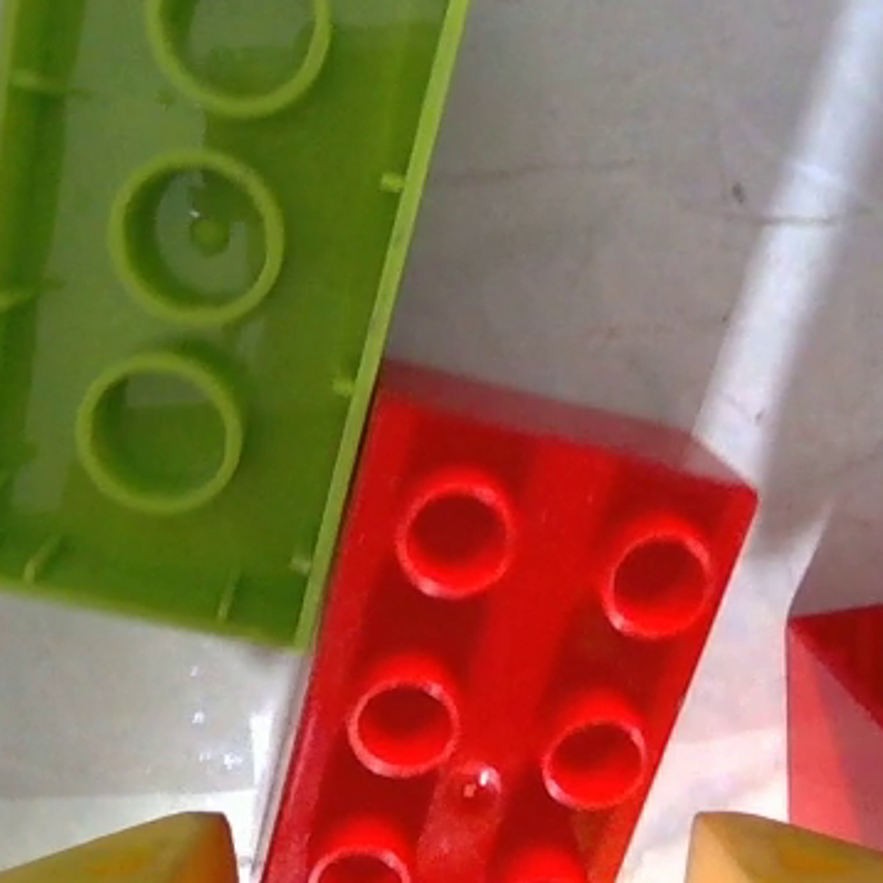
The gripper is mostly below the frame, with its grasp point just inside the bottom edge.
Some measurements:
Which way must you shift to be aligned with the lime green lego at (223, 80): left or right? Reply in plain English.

Left, I think.

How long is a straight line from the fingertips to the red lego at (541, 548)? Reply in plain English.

Roughly 36 millimetres.

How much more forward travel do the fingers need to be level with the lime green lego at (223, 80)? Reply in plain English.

11 millimetres from the fingertips.

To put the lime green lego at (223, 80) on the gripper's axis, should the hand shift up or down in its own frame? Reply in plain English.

Move up.

